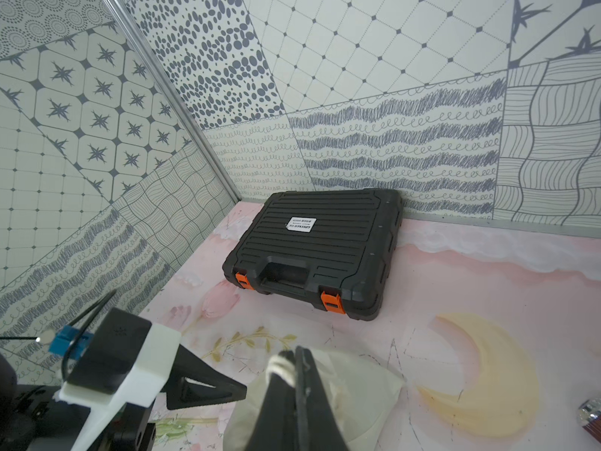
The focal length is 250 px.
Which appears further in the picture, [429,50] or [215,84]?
[215,84]

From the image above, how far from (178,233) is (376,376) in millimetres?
722

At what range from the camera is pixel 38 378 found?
23.82 inches

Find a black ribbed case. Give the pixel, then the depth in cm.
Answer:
(317, 242), 53.6 cm

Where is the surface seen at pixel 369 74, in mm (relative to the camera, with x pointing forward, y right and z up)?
(457, 125, 255)

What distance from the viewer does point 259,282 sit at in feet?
1.800

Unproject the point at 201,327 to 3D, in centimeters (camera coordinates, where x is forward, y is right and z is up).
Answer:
(60.0, -23.7, -22.6)

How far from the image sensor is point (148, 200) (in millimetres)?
758

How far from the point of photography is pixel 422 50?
0.395m

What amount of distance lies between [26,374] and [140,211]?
1.440 ft

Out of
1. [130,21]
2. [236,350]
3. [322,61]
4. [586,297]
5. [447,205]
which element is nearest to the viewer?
[586,297]

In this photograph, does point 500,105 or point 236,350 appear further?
point 236,350

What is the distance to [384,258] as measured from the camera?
0.467 m

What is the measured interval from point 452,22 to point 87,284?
3.076 ft

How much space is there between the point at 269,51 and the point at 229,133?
304mm

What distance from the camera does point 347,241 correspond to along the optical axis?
508 millimetres

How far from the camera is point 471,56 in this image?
37.2cm

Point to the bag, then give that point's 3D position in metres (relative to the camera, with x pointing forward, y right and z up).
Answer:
(360, 386), at (0.398, 0.091, -0.232)

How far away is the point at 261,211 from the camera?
700 mm
